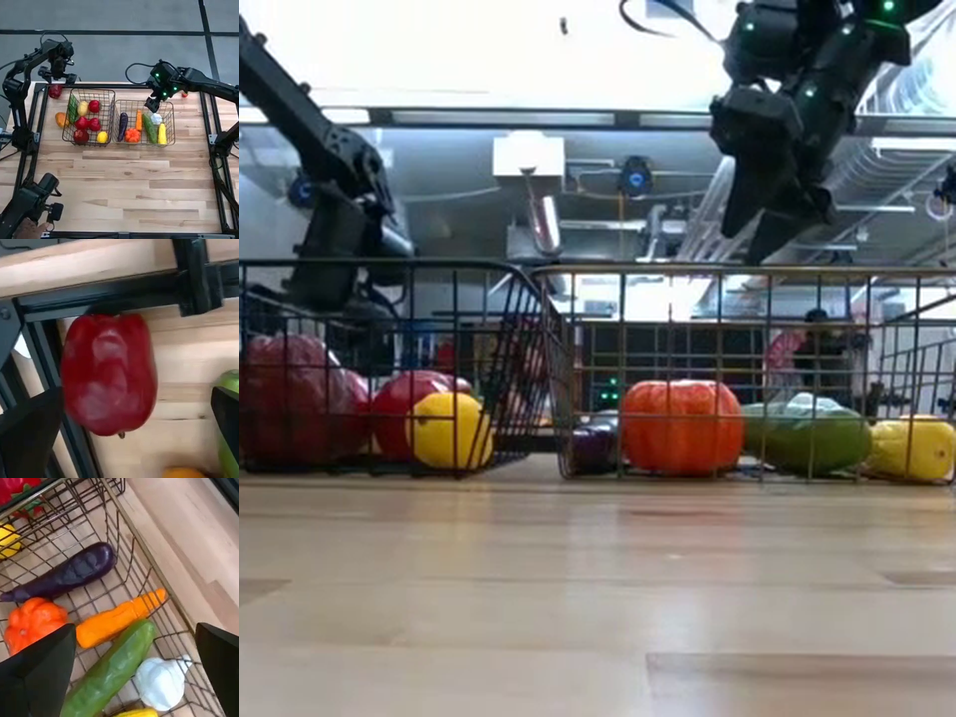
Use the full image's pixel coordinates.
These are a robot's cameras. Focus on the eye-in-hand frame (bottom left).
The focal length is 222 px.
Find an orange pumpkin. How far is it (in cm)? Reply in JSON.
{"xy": [32, 623], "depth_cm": 25.1}
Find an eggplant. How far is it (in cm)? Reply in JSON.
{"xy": [64, 572], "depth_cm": 28.2}
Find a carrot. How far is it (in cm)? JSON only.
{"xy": [118, 618], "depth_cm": 26.8}
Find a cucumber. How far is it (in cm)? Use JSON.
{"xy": [111, 666], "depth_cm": 25.4}
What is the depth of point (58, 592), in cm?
29.0
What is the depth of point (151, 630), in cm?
26.3
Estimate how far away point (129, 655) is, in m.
0.25
